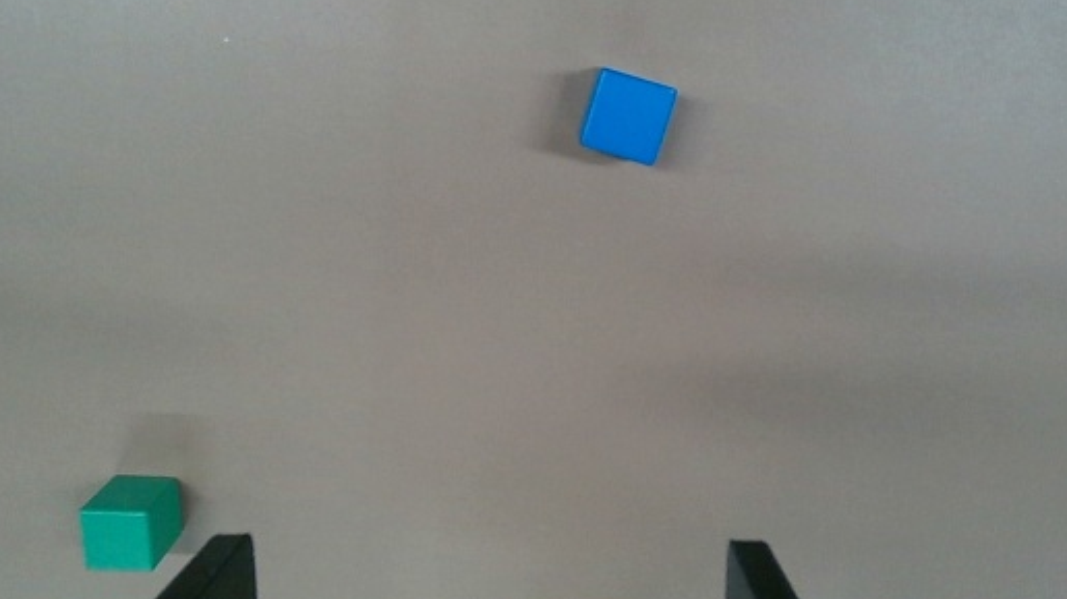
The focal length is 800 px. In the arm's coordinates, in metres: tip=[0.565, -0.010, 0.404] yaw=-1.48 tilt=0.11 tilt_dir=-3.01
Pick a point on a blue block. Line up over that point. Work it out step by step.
Blue block: pixel (626, 119)
Spot straight below the gripper: (527, 225)
Gap right in the image ≈ 0.064 m
Gap up in the image ≈ 0.075 m
Image right, in the arm's axes = (cos(yaw), sin(yaw)) = (cos(-1.48), sin(-1.48)) = (0.091, -0.996)
Image up, in the arm's axes = (-sin(yaw), cos(yaw)) = (0.996, 0.091)
Move = gap right × image right + gap up × image up = 0.064 × (0.091, -0.996) + 0.075 × (0.996, 0.091) = (0.081, -0.057) m
New position = tip + move = (0.565, -0.010) + (0.081, -0.057) = (0.646, -0.067) m
Length of the move = √(0.081² + (-0.057)²) = 0.099 m
Lined up already (within 0.02 m)? 0.099 ≥ 0.02, so no
